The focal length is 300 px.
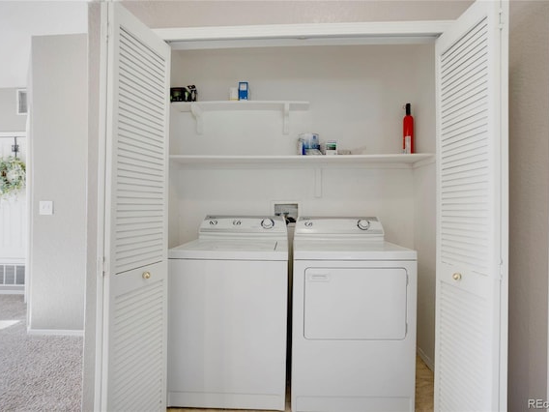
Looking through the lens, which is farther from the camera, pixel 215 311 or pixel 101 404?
pixel 215 311

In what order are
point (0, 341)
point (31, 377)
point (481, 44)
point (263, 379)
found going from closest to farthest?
point (481, 44) < point (263, 379) < point (31, 377) < point (0, 341)

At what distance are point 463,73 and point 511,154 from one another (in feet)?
1.43

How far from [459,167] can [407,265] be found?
599 millimetres

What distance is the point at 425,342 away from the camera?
2.20 metres

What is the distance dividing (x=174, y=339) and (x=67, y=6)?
8.54ft

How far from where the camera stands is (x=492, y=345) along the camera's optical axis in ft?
3.70

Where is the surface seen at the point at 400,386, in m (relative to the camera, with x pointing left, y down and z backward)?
(-0.70, 1.01, -1.64)

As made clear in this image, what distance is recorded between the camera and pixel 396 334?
1.63 meters

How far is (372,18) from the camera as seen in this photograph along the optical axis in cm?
155

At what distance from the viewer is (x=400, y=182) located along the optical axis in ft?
7.79

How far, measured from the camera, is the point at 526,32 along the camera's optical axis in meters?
1.27

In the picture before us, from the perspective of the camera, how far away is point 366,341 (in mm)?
1643

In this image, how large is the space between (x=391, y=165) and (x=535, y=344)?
1.47m

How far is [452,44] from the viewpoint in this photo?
54.1 inches

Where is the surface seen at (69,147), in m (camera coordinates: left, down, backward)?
(1.89, -0.54, -2.79)

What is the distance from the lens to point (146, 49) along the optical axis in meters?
1.47

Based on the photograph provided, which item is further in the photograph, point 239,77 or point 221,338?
point 239,77

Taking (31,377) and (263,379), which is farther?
(31,377)

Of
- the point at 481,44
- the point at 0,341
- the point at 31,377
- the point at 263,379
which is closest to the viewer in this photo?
the point at 481,44

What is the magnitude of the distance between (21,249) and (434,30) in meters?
5.18

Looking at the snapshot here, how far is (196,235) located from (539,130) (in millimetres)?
2235

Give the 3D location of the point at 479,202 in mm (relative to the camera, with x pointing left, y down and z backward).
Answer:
(-847, -14, -1207)
